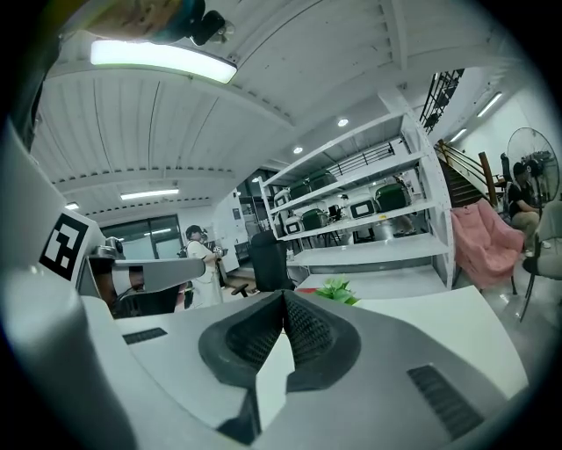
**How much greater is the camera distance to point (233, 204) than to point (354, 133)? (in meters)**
Approx. 4.14 m.

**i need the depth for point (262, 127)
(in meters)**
Approx. 2.03 m.

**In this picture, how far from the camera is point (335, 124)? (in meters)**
Approx. 4.77 m.

